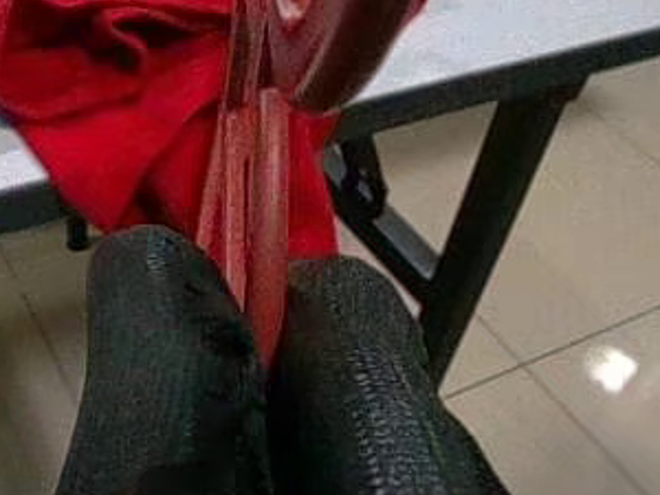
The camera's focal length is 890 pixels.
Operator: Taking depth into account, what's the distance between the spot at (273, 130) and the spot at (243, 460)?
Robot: 34 millimeters
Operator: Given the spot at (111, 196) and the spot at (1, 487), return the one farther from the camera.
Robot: the spot at (1, 487)
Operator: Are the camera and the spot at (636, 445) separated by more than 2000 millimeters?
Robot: no
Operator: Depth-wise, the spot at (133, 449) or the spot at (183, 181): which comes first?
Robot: the spot at (133, 449)
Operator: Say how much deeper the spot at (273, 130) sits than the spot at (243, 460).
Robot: 22 millimeters
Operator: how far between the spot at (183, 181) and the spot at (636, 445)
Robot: 976 millimeters
